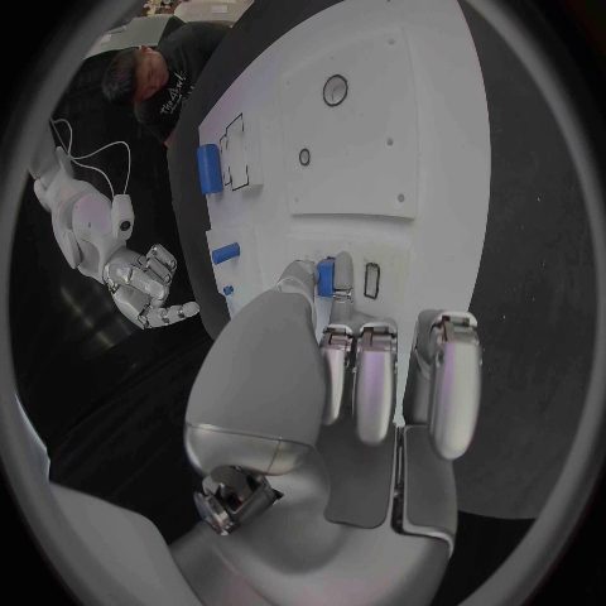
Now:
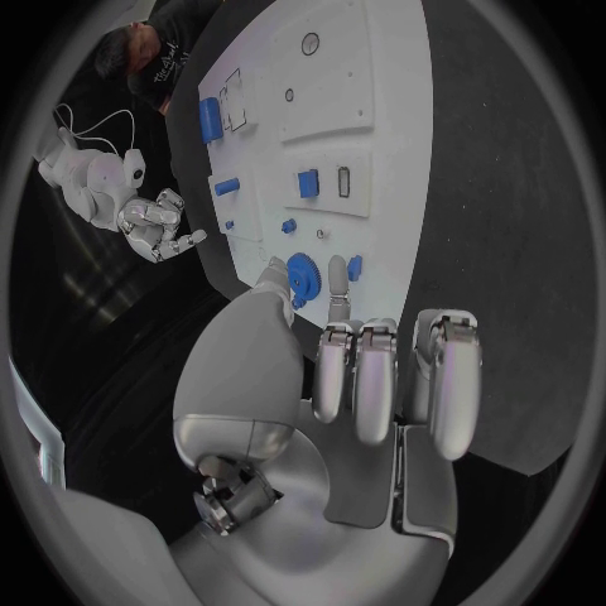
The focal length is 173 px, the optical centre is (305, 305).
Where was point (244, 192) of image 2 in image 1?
[245, 261]
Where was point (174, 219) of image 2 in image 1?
[161, 292]
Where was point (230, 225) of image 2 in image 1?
[229, 290]
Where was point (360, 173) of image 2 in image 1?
[394, 274]
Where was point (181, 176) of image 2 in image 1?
[180, 220]
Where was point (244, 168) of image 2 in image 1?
[246, 233]
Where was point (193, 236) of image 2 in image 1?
[185, 309]
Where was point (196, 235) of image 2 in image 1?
[188, 308]
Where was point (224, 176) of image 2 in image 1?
[223, 237]
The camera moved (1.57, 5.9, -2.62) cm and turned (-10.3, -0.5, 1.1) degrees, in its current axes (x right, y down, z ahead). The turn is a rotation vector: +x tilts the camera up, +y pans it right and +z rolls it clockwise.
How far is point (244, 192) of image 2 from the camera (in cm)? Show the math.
In image 1: (245, 261)
Lens distortion: too large to triangulate
Depth ≈ 24.9 cm
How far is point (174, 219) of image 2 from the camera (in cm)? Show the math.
In image 1: (161, 292)
Lens distortion: too large to triangulate
Depth ≈ 18.6 cm
